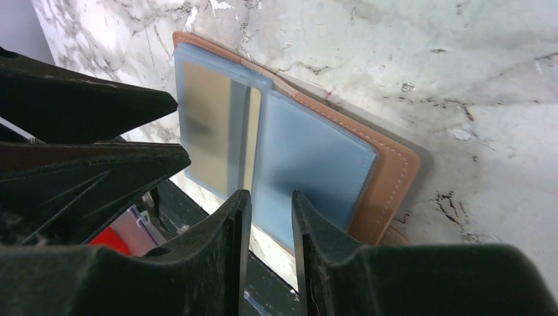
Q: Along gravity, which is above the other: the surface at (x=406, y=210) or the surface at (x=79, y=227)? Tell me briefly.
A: The surface at (x=79, y=227) is higher.
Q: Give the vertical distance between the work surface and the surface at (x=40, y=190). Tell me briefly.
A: It's 101 mm up.
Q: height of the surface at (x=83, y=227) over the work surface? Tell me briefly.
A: Its height is 92 mm.
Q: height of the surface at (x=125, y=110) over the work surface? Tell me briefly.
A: It's 50 mm up.
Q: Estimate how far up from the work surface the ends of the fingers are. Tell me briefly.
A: The tips are 18 mm up.
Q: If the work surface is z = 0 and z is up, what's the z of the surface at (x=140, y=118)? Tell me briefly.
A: Its height is 43 mm.
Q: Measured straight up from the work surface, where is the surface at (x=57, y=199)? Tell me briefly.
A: Its height is 97 mm.
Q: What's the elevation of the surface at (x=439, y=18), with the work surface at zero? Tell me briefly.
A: It's 0 mm up.
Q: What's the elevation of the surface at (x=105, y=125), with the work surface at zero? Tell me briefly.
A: Its height is 60 mm.
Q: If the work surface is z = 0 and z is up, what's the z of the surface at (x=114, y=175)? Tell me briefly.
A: Its height is 73 mm.
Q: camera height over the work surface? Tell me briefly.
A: The camera is at 101 mm.
